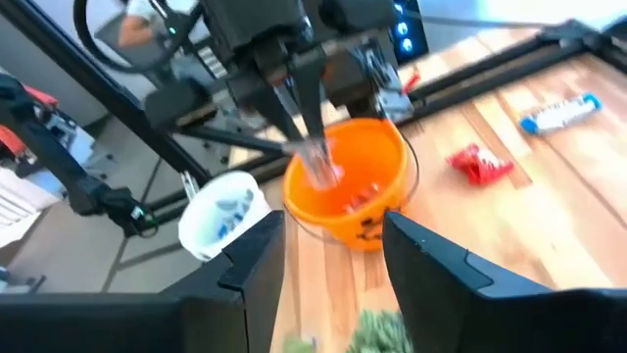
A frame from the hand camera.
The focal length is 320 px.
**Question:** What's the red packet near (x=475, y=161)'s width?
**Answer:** Approx. 0.067 m.

